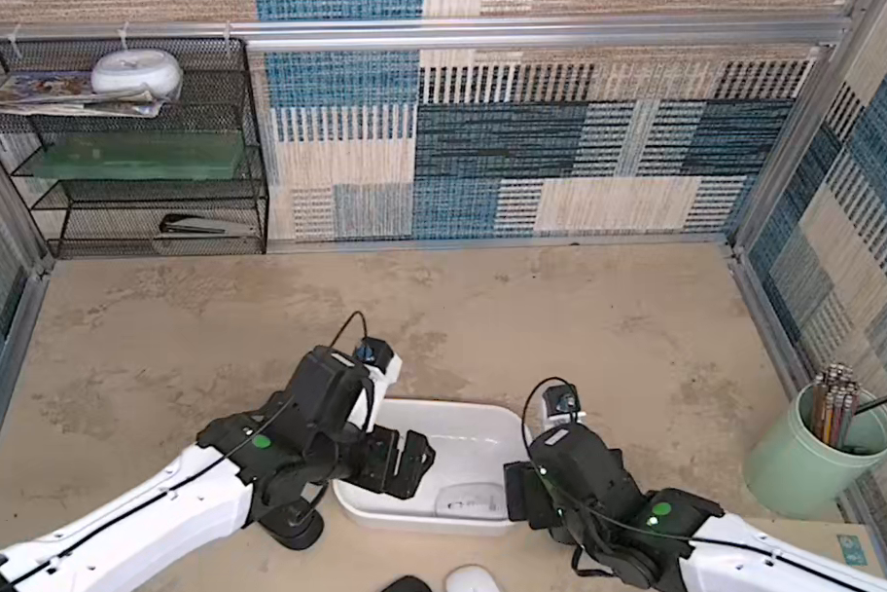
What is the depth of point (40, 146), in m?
1.07
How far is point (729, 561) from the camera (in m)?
0.55
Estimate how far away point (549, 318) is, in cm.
114.4
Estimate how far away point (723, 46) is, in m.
1.00
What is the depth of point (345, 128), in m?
1.10
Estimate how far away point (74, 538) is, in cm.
47.9
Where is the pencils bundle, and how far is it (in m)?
(836, 400), 0.830 m
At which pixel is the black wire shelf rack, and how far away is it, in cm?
(132, 139), 109.3 cm
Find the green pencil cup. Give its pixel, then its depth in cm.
(810, 461), 83.0 cm
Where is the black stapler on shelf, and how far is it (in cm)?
(171, 220), 112.7 cm
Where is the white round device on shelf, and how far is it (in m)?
(125, 72), 0.912 m
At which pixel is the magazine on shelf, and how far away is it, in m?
(57, 90), 0.936 m
